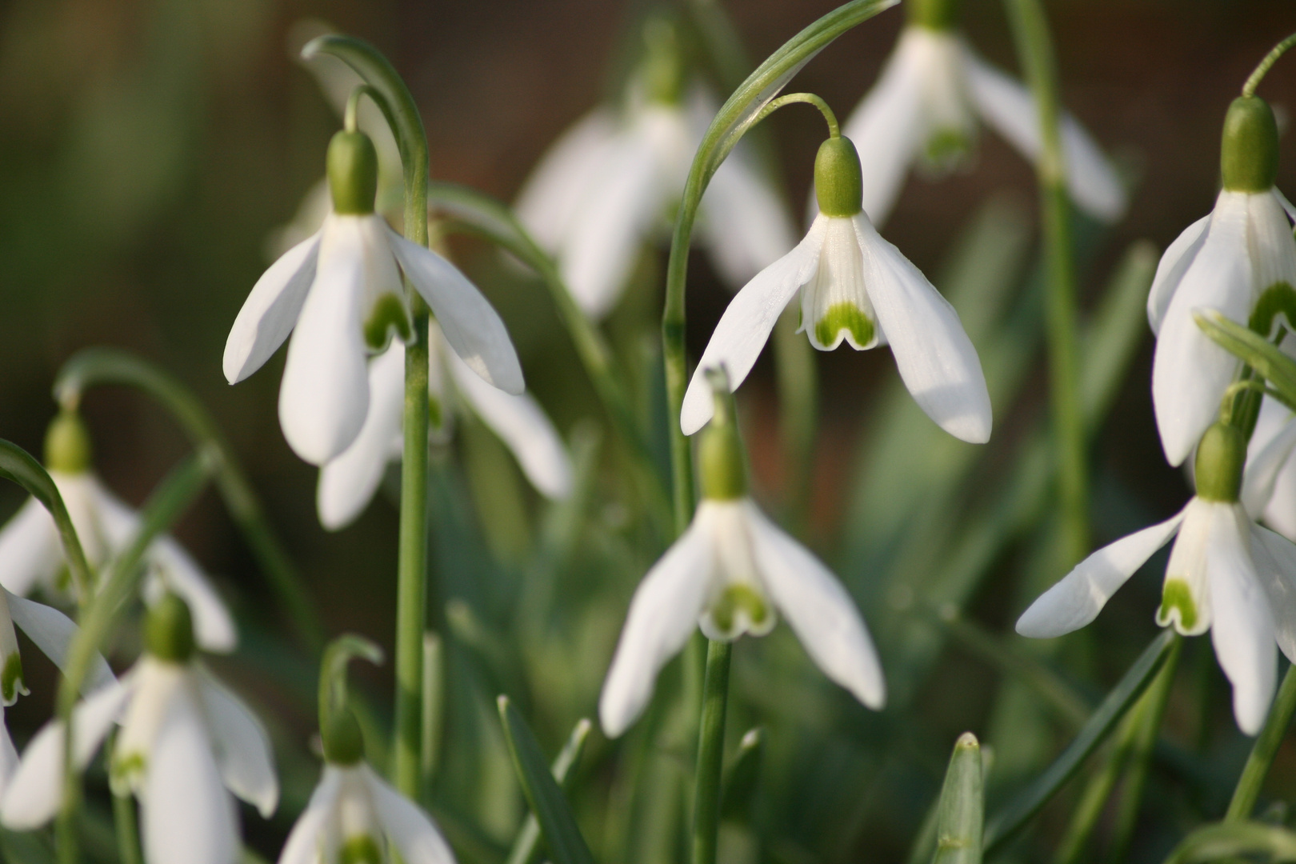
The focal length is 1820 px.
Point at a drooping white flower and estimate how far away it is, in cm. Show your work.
Position in the image: (354, 311)
Edges: (282, 425), (403, 238)
Size in pixels = sqrt((403 - 282)^2 + (425 - 238)^2) = 223 px
True size ≈ 1.8 cm
Distance = focal length * true size / size in pixels = 1820 * 1.8 / 223 = 14.7 cm
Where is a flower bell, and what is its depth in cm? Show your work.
Position in the image: (734, 587)
Edges: (617, 734), (723, 374)
Size in pixels = sqrt((723 - 617)^2 + (734 - 374)^2) = 375 px
True size ≈ 2.7 cm
Distance = focal length * true size / size in pixels = 1820 * 2.7 / 375 = 13.1 cm
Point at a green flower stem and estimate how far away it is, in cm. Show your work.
Position in the image: (416, 403)
Edges: (370, 46), (416, 797)
Size in pixels = sqrt((416 - 370)^2 + (797 - 46)^2) = 752 px
True size ≈ 6.3 cm
Distance = focal length * true size / size in pixels = 1820 * 6.3 / 752 = 15.2 cm
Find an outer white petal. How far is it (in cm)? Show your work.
Position in the image: (1186, 342)
Edges: (1170, 462), (1235, 192)
Size in pixels = sqrt((1235 - 1170)^2 + (462 - 192)^2) = 278 px
True size ≈ 2.2 cm
Distance = focal length * true size / size in pixels = 1820 * 2.2 / 278 = 14.4 cm
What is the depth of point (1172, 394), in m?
0.142
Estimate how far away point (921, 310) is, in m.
0.144
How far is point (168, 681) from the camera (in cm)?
13.8
